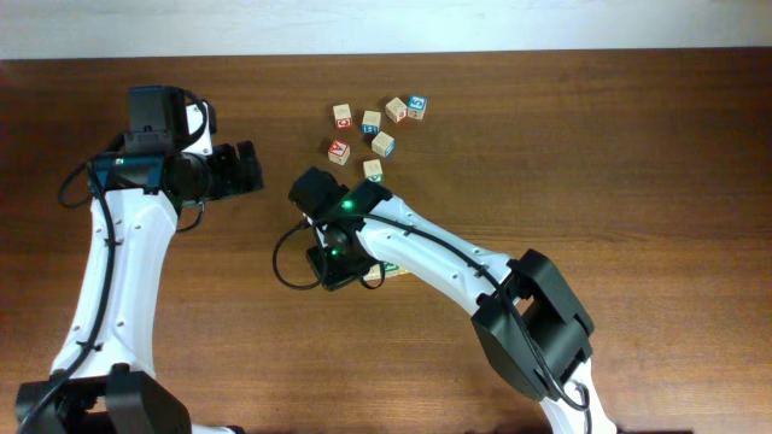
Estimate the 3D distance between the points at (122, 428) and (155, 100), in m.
0.332
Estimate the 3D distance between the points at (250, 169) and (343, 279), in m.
0.199
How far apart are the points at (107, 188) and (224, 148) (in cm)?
20.7
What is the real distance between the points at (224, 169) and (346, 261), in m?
0.199
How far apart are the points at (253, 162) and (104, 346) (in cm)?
34.6
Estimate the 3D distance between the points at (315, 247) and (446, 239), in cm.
28.3
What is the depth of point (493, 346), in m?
0.505
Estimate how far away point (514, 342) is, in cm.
48.7
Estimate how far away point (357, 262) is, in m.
0.749
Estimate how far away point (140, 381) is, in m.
0.403
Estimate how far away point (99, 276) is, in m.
0.458
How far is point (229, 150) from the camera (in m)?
0.701
